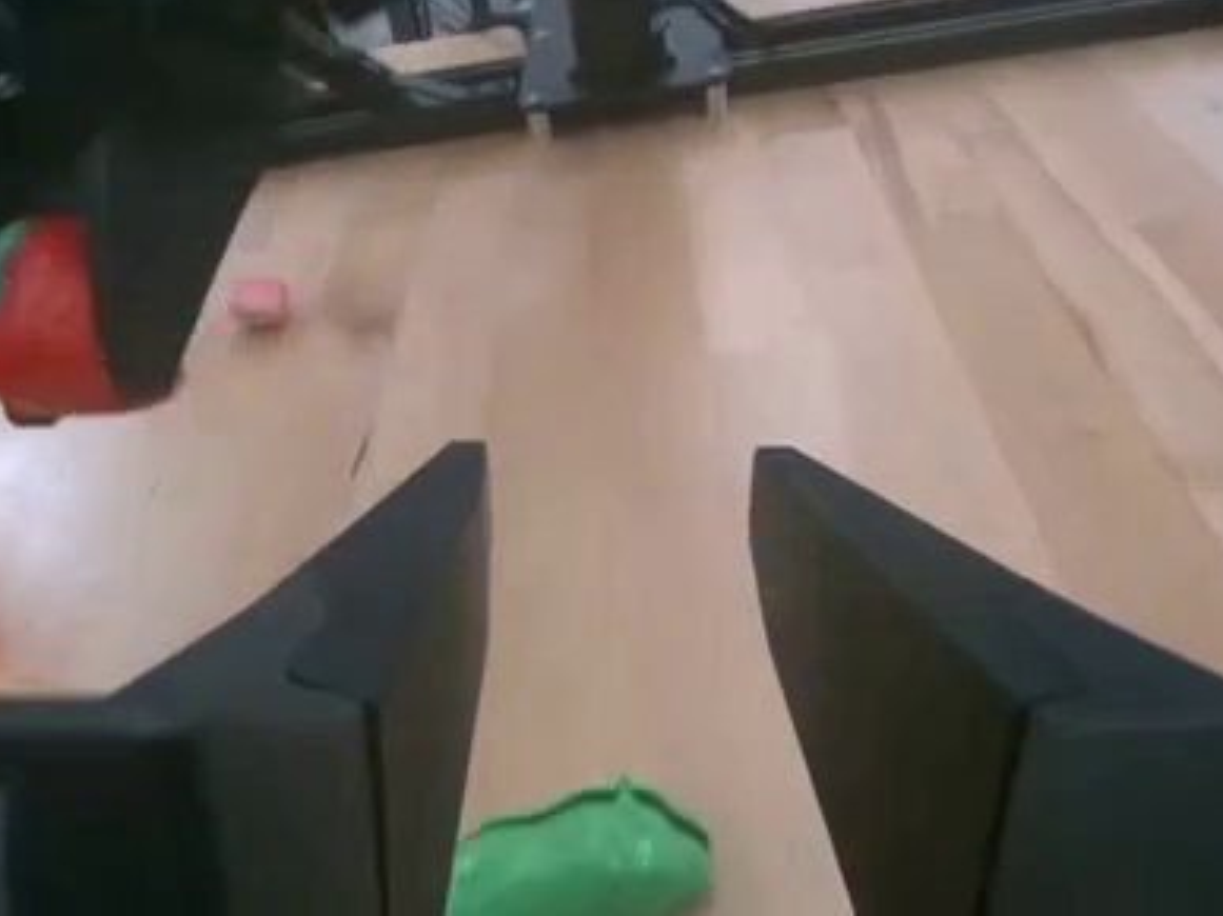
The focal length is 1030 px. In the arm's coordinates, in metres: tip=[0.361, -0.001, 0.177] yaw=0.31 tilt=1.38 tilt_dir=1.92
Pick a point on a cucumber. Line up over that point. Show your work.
Cucumber: at (579, 857)
Spot straight below the gripper: below the image
Gap right in the image ≈ -0.027 m
Gap up in the image ≈ 0.059 m
Image right, in the arm's axes = (cos(yaw), sin(yaw)) = (cos(0.31), sin(0.31)) = (0.952, 0.305)
Image up, in the arm's axes = (-sin(yaw), cos(yaw)) = (-0.305, 0.952)
Move = gap right · image right + gap up · image up = -0.027 · (0.952, 0.305) + 0.059 · (-0.305, 0.952) = (-0.044, 0.048) m
New position = tip + move = (0.361, -0.001) + (-0.044, 0.048) = (0.317, 0.047) m
Distance to move = √((-0.044)² + 0.048²) = 0.065 m
Already lined up (within 0.02 m)? 0.065 ≥ 0.02, so no
